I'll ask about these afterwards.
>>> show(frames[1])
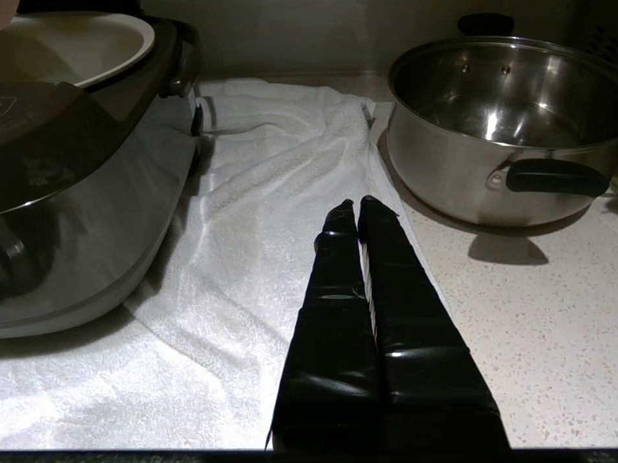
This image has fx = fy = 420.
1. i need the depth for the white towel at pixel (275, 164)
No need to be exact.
~494mm
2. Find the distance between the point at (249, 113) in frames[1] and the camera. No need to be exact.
~561mm
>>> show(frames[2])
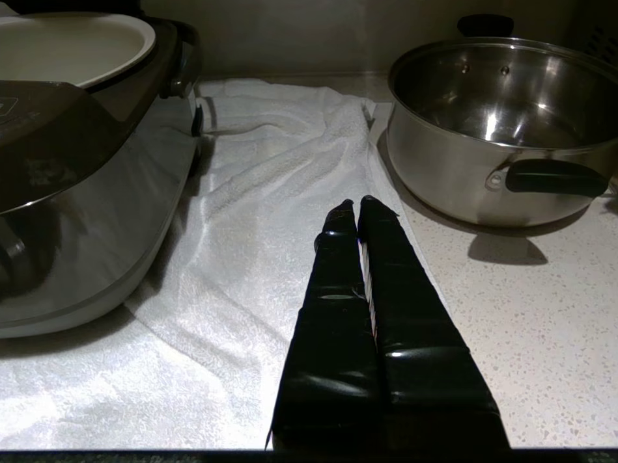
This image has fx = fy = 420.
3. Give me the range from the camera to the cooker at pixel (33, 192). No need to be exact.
~242mm
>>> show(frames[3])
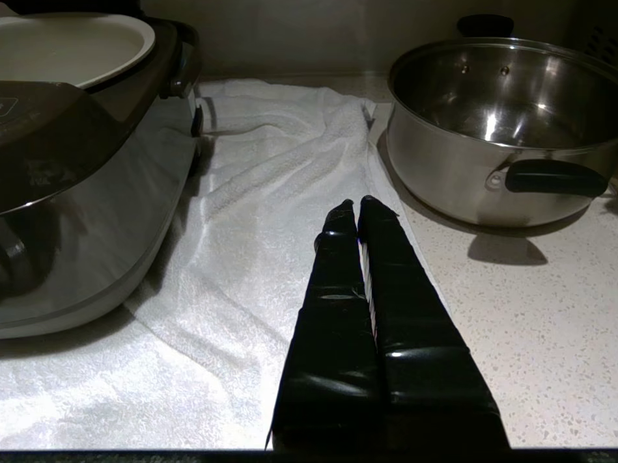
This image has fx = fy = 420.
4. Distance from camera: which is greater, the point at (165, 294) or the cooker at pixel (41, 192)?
the point at (165, 294)
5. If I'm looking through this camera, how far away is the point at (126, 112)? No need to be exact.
~298mm
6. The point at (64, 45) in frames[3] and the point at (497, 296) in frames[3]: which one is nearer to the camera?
the point at (497, 296) in frames[3]
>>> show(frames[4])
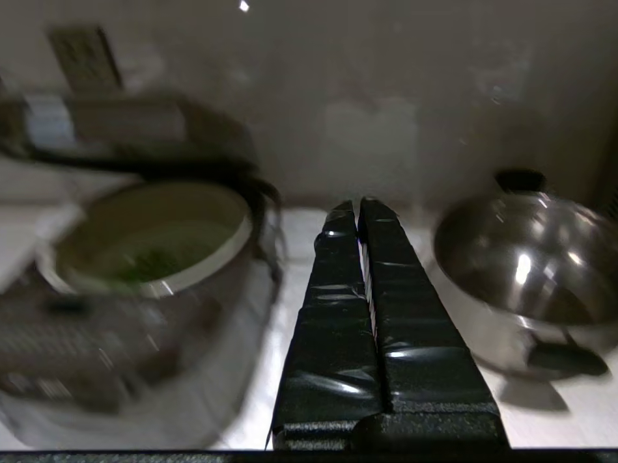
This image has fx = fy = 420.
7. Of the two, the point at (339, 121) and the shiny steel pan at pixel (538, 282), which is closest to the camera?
the shiny steel pan at pixel (538, 282)
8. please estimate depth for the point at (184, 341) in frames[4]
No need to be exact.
~338mm
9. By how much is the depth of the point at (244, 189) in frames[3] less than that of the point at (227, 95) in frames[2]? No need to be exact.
122mm
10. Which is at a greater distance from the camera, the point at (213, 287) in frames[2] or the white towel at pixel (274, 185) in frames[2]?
the white towel at pixel (274, 185) in frames[2]
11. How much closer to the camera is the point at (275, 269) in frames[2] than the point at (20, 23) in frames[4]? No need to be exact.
239mm
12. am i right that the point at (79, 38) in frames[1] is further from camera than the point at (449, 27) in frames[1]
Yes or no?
no
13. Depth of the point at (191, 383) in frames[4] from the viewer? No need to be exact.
~358mm
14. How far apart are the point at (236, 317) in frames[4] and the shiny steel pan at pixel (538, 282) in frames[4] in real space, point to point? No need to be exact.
~416mm
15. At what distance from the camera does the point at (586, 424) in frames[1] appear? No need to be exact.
~280mm
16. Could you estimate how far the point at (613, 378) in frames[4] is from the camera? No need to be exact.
~460mm
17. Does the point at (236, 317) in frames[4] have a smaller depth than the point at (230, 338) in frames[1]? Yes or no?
no
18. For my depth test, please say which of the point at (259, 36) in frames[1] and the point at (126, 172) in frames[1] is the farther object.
the point at (259, 36) in frames[1]
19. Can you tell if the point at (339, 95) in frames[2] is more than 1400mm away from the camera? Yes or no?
no
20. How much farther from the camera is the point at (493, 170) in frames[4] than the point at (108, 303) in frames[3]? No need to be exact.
319mm
